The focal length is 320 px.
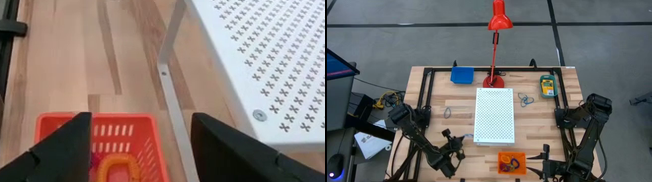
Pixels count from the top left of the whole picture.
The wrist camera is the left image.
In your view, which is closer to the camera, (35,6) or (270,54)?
(270,54)

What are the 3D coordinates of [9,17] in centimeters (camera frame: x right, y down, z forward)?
(-23.0, -11.0, 45.0)

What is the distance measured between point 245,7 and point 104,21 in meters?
0.23

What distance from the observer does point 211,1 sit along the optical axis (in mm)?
332

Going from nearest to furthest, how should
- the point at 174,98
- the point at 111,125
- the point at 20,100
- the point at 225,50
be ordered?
the point at 225,50, the point at 111,125, the point at 20,100, the point at 174,98

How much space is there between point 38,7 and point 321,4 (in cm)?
38.6

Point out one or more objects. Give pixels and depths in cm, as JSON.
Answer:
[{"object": "orange tray", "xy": [126, 177], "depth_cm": 32.0}]

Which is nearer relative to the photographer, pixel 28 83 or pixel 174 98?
pixel 28 83

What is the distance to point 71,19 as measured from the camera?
480mm

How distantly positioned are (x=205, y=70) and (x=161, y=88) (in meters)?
0.08

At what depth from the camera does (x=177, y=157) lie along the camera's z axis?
0.36 meters

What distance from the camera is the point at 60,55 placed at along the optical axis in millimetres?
424

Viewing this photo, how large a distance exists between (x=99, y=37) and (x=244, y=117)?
0.947 ft

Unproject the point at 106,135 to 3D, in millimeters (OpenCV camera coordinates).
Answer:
(-56, 44, 317)

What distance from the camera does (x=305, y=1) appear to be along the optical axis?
372 millimetres

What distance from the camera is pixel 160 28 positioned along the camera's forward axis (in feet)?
1.68

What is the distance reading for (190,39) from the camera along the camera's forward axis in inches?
20.03

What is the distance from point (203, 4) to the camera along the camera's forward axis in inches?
12.78
